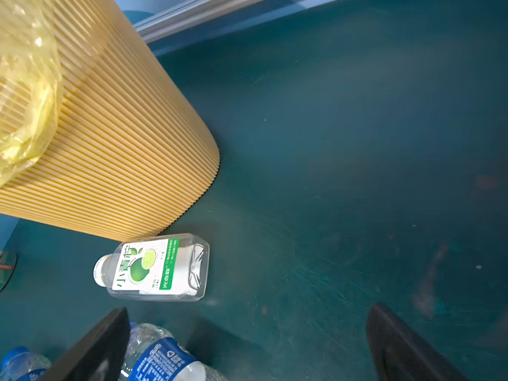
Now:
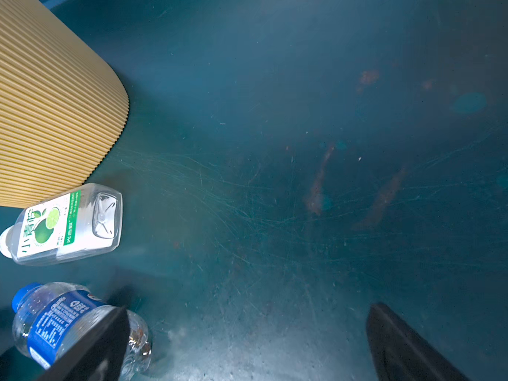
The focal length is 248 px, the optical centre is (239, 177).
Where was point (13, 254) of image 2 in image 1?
[108, 285]
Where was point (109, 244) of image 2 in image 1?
[195, 293]
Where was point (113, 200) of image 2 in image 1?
[201, 250]
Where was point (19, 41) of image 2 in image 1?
[160, 112]
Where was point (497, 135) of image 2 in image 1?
out of view
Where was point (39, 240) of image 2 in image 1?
[134, 277]
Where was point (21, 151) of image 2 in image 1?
[136, 197]
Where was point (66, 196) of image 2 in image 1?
[164, 241]
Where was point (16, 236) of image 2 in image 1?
[112, 268]
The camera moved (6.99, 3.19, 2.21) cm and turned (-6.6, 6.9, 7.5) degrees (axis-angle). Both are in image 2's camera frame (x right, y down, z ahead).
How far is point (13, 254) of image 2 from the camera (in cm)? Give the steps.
Match in image 1: (108, 285)
Lens distortion: small, but non-square pixels can throw off triangulation
Estimated depth ≈ 27.7 cm
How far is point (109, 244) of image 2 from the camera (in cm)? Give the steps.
Match in image 1: (195, 293)
Lens distortion: small, but non-square pixels can throw off triangulation
Estimated depth ≈ 25.8 cm
